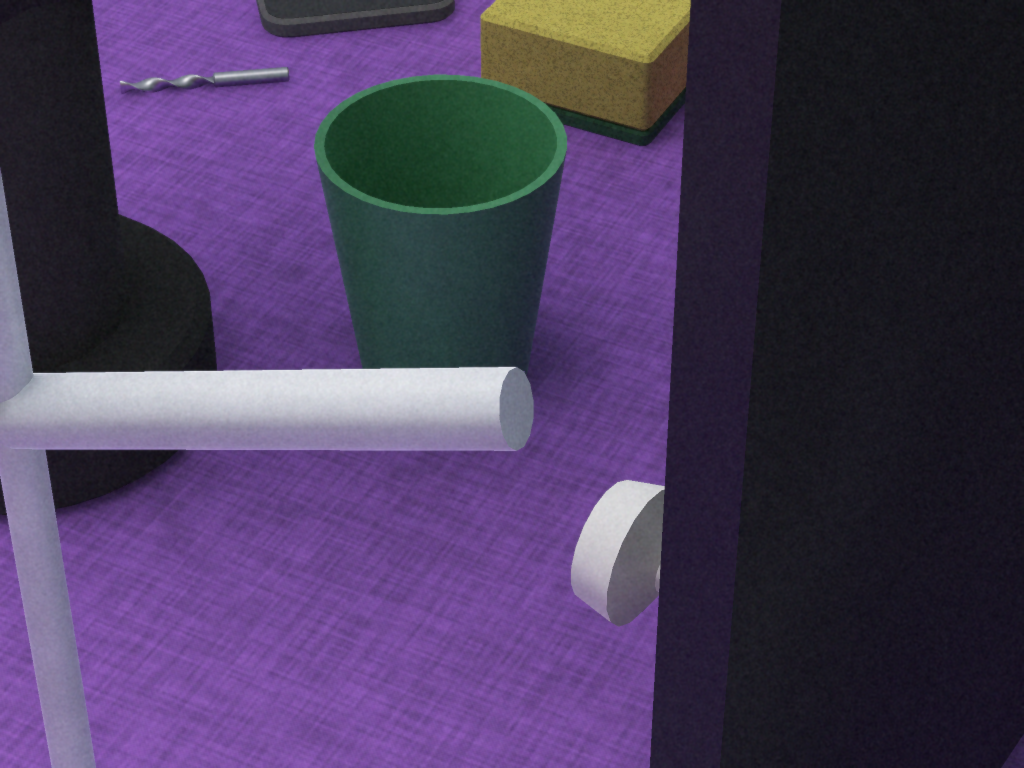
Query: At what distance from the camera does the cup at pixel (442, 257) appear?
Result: Approx. 695 millimeters
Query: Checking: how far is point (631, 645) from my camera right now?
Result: Approx. 669 millimeters
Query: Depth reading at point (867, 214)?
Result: Approx. 389 millimeters
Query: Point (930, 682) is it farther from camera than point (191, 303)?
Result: No
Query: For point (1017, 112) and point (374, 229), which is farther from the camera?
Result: Point (374, 229)
